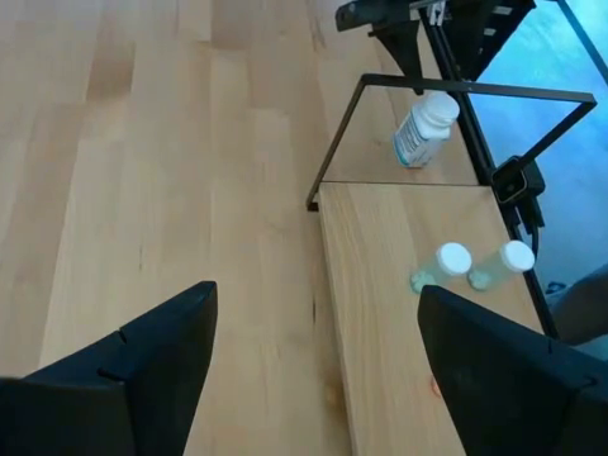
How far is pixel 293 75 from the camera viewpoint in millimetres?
540

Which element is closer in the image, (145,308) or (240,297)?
(145,308)

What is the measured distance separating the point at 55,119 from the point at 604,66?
2744 mm

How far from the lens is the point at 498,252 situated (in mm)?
359

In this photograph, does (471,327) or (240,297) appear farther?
(240,297)

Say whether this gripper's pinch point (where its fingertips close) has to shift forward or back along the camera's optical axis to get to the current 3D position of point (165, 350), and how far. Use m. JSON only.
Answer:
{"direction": "back", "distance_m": 0.040}

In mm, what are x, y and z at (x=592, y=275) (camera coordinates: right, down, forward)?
(696, 115, 1019)

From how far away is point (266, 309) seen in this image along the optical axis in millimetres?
387

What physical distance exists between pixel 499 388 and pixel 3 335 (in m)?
0.387

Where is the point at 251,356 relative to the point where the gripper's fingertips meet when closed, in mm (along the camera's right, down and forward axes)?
(-52, 95, 254)

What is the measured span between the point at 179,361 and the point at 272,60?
531mm

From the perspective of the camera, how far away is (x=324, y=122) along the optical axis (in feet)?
1.684

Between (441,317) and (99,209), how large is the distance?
385 millimetres

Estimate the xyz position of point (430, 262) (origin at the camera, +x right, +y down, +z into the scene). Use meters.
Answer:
(0.108, 0.030, 0.358)

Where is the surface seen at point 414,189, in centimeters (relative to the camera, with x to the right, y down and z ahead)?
(11.5, -4.0, 43.6)

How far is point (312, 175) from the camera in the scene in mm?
472

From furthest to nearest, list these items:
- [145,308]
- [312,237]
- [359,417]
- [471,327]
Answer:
1. [312,237]
2. [145,308]
3. [359,417]
4. [471,327]

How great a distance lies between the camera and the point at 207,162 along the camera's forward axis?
449mm

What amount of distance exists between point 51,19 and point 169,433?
23.44 inches

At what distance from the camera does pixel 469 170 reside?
53.0 centimetres

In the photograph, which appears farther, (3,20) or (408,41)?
(3,20)

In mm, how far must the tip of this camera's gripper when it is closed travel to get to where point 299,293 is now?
296

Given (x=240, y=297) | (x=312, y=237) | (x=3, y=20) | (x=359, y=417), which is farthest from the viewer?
(x=3, y=20)

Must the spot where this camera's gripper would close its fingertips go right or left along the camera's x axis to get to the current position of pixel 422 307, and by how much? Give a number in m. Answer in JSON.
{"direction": "right", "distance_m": 0.026}

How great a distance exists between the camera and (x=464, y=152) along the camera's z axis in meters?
0.543

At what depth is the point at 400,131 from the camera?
500mm

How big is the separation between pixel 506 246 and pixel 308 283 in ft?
0.588
